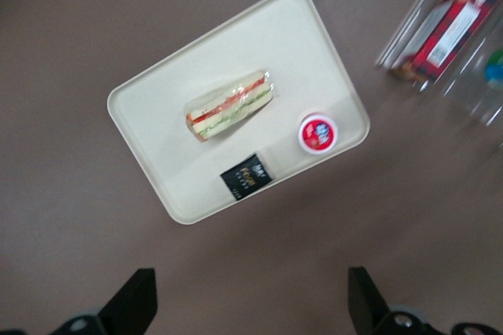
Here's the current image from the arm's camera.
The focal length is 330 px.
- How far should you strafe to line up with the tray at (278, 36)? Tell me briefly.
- Something like 1.2 cm right.
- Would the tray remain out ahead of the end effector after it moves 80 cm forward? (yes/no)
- no
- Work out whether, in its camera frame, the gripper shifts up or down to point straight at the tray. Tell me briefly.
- Up.
